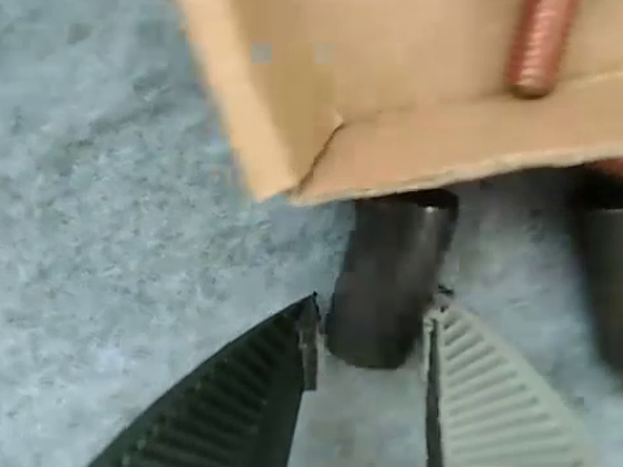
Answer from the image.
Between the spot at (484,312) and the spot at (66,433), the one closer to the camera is the spot at (484,312).
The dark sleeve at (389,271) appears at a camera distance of 10.5 cm.
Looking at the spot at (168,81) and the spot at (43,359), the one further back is the spot at (43,359).
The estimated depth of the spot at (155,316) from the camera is 12.5 cm.
